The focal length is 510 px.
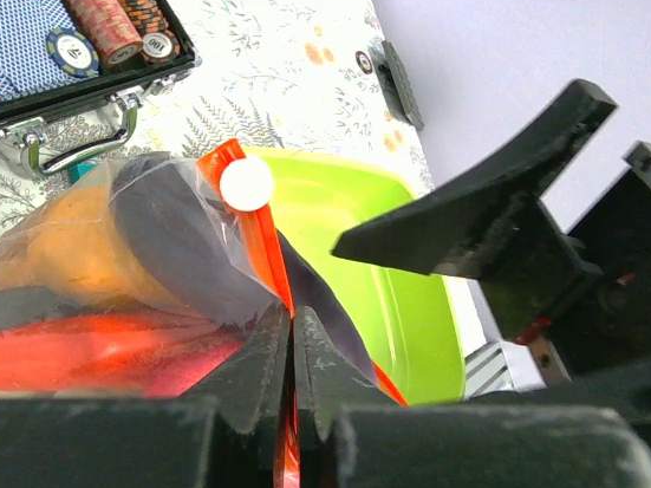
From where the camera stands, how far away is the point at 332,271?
57.9 cm

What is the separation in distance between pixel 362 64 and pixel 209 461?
2.734 feet

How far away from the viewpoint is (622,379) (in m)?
0.146

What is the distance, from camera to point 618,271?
200mm

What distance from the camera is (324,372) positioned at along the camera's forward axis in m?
0.092

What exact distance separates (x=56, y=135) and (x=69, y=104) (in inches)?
1.40

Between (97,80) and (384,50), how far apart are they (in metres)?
0.623

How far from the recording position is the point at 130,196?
0.162 m

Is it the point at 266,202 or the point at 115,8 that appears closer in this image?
the point at 266,202

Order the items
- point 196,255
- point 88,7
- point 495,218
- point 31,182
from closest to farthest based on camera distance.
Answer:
point 196,255 → point 495,218 → point 31,182 → point 88,7

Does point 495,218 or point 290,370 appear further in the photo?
point 495,218

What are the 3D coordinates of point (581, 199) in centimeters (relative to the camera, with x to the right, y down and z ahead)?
(38.7, -6.8, 78.9)

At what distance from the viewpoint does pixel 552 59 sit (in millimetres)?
794

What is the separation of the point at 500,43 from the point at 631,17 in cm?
17.9

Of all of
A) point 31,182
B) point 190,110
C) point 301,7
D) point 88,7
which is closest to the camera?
point 31,182

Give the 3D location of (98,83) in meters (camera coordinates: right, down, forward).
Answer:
(-0.171, -0.121, 0.373)

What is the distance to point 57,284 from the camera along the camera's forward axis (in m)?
0.163

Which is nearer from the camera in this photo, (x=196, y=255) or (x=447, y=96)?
(x=196, y=255)

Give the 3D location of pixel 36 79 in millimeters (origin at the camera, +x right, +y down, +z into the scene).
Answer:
(-205, -116, 347)

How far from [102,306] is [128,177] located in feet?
0.142

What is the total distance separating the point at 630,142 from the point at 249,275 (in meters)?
0.772

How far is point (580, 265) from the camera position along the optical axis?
0.668 ft

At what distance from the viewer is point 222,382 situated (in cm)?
8.7
